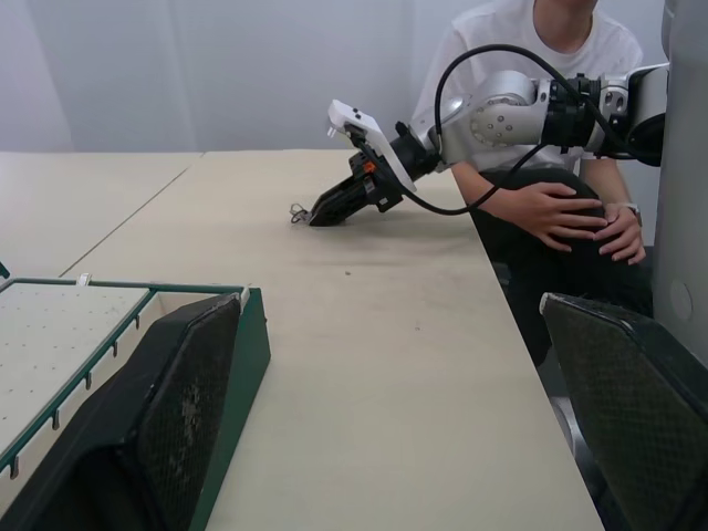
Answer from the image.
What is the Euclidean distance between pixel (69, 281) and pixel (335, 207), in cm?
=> approx. 24.8 centimetres
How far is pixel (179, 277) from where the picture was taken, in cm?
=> approx. 38.3 centimetres
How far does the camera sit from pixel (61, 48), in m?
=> approx. 0.832 metres
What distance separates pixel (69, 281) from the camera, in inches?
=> approx. 10.5 inches
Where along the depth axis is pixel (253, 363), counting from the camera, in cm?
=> approx. 25.0 centimetres
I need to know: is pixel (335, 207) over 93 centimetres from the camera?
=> nope
